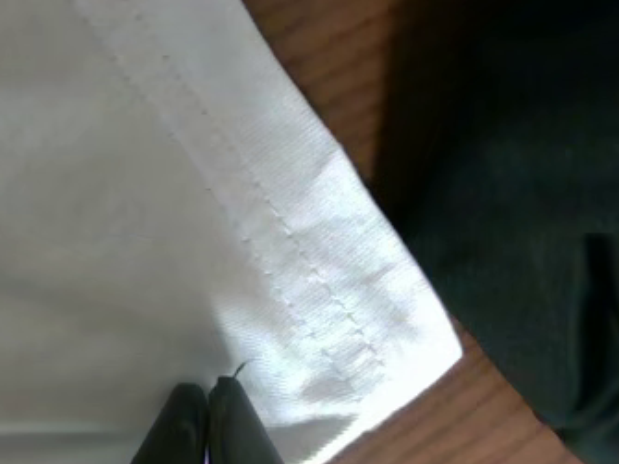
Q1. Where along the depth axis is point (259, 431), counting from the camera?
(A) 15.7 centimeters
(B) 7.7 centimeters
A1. (B) 7.7 centimeters

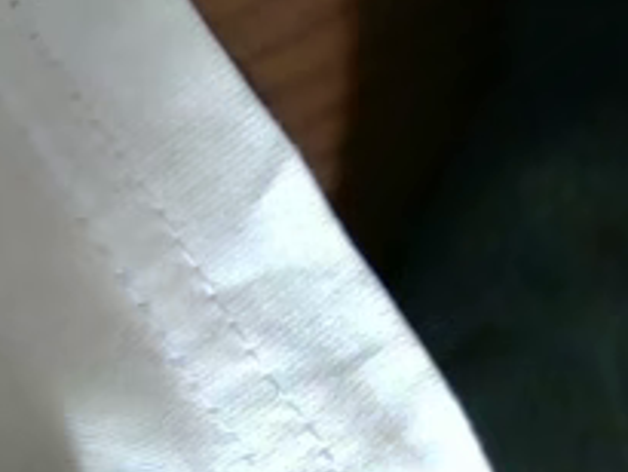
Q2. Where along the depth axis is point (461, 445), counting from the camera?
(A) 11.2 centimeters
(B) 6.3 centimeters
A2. (A) 11.2 centimeters

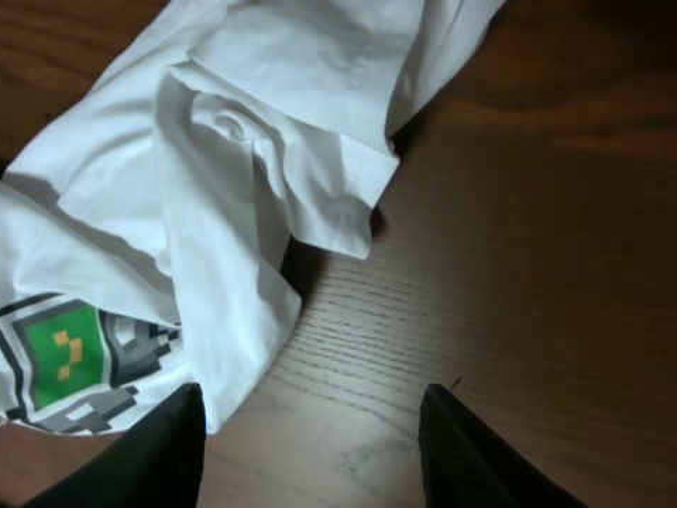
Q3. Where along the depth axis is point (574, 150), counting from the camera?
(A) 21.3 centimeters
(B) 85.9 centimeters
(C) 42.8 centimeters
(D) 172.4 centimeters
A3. (A) 21.3 centimeters

